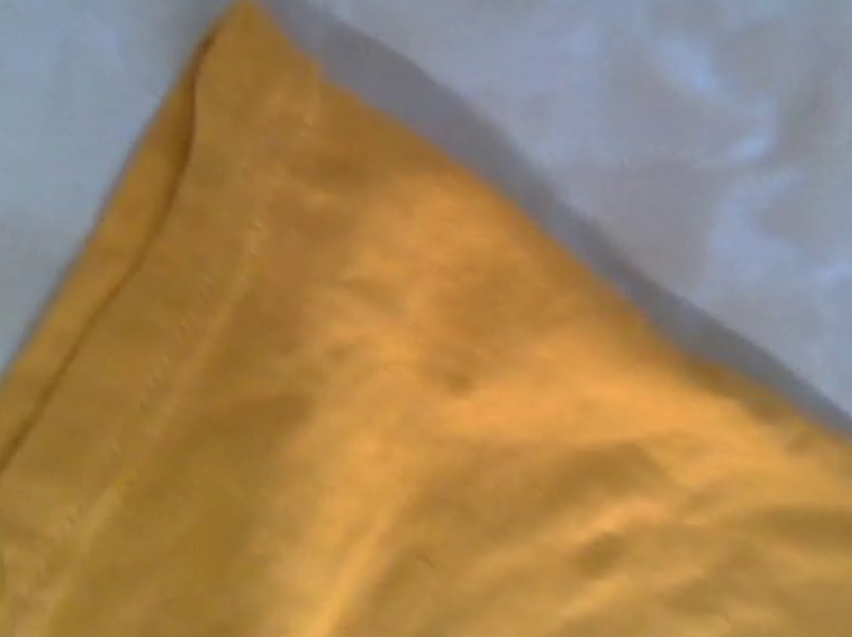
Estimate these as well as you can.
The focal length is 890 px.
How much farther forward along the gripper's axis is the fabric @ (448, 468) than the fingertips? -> 8.9 centimeters
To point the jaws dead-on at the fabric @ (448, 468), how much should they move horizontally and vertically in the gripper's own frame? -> 0.2 centimeters right, 6.8 centimeters down
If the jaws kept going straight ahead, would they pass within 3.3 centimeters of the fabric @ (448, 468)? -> no
